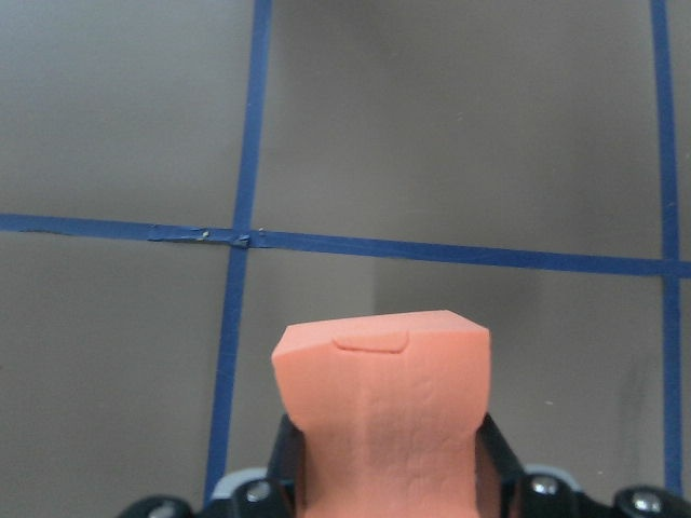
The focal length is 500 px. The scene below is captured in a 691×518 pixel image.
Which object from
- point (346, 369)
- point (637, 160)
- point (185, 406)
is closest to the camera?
point (346, 369)

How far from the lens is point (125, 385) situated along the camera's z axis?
269 millimetres

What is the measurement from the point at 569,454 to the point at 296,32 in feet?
0.926

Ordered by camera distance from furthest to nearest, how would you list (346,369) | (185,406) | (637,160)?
1. (637,160)
2. (185,406)
3. (346,369)

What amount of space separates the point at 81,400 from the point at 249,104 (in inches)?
7.41

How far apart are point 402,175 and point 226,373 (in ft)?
0.482

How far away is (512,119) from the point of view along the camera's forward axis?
0.290 m

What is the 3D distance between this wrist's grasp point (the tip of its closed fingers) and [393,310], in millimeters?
119

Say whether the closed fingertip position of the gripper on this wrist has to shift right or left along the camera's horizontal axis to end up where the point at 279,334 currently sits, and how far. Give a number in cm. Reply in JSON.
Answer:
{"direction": "left", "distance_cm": 4.9}

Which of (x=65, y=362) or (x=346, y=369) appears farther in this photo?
(x=65, y=362)

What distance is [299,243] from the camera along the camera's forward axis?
0.280 meters

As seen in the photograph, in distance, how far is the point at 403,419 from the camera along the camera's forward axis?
13.5 centimetres

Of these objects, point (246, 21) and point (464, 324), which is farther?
point (246, 21)

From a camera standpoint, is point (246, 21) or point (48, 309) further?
point (246, 21)

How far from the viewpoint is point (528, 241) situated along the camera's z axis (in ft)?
0.921

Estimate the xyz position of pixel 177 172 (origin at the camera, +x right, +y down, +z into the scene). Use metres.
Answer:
(-0.096, -0.051, 0.285)

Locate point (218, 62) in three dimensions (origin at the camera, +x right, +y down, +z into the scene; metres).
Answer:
(-0.075, -0.117, 0.294)

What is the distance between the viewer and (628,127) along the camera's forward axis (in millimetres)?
290

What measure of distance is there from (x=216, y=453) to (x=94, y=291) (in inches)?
4.35

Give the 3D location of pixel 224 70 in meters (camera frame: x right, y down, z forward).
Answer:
(-0.072, -0.111, 0.293)

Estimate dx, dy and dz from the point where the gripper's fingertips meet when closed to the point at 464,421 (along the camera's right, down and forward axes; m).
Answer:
(0.020, -0.014, -0.023)

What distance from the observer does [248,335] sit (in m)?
0.273

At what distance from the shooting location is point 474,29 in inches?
11.72

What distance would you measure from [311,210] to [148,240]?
0.092 meters

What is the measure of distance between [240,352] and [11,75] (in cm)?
21.2

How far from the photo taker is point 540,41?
0.975ft

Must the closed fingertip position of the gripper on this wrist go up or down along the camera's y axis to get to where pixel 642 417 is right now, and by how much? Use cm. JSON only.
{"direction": "down", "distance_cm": 2.6}
